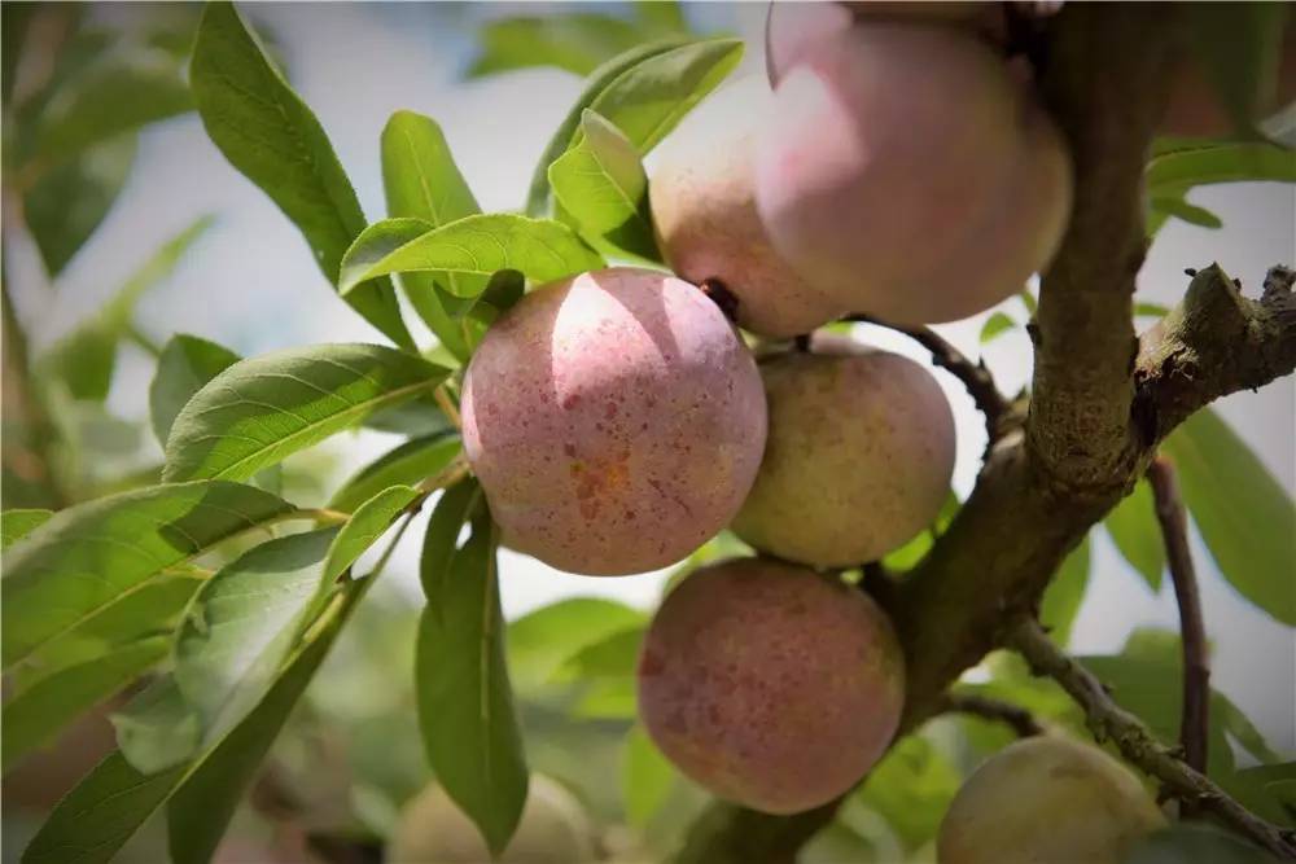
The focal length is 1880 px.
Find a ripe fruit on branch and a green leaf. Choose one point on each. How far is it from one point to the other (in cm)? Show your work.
Ripe fruit on branch: pixel (613, 421), depth ≈ 29.0 cm
Green leaf: pixel (472, 692), depth ≈ 35.3 cm
Difference in the image plane ≈ 5.8 cm
Depth difference = 35.3 − 29.0 = 6.3 cm
Straight-line distance = √(difference in the image plane² + depth difference²) = √(5.8² + 6.3²) = 8.6 cm
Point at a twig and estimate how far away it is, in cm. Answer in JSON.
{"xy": [1186, 614], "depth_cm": 34.6}
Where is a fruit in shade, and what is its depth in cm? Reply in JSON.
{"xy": [910, 172], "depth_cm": 24.1}
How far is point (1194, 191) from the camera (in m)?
0.33
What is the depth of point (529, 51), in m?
0.42
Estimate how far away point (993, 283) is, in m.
0.25
